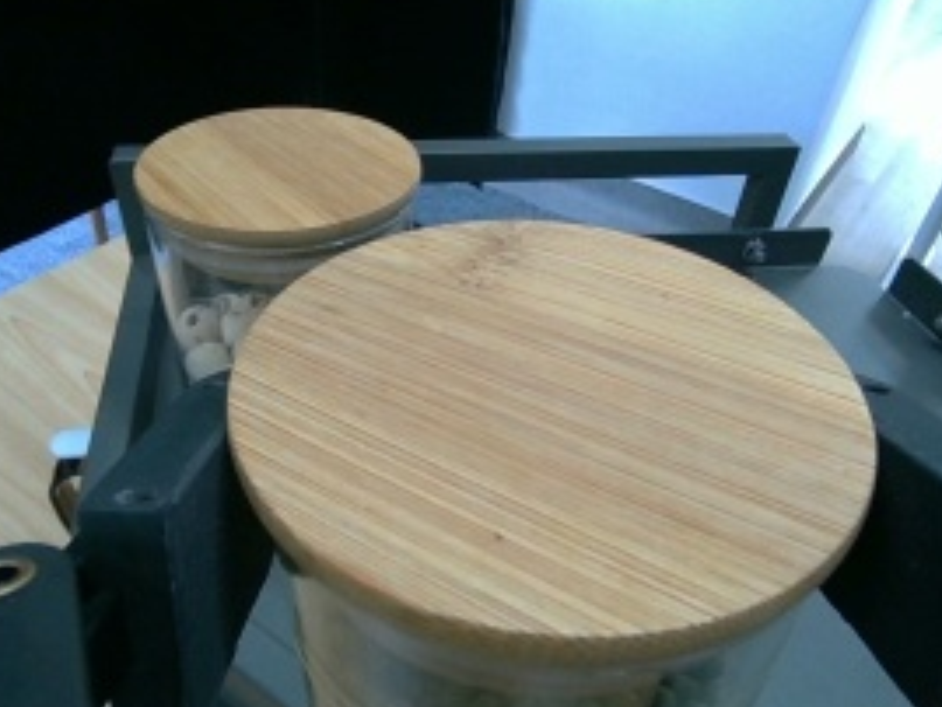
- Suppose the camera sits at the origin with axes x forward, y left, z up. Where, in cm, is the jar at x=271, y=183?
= (17.3, 4.3, 4.2)
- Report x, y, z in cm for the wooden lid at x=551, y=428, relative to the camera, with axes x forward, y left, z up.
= (6.4, -0.8, -0.5)
